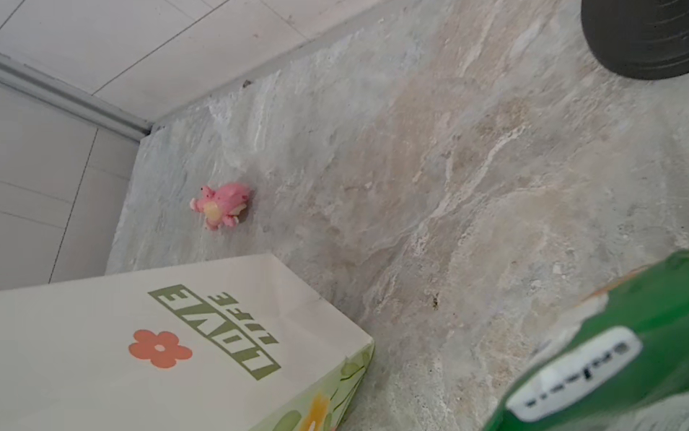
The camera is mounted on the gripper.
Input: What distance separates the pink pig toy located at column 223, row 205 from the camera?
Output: 21.5 inches.
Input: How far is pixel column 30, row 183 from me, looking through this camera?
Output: 32.3 inches.
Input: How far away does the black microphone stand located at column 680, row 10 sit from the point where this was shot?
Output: 9.8 inches.
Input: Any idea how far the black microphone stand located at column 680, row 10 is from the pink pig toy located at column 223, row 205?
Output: 17.5 inches.
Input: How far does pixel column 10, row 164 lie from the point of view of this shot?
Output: 31.9 inches.
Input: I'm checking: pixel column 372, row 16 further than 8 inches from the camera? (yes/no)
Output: Yes.
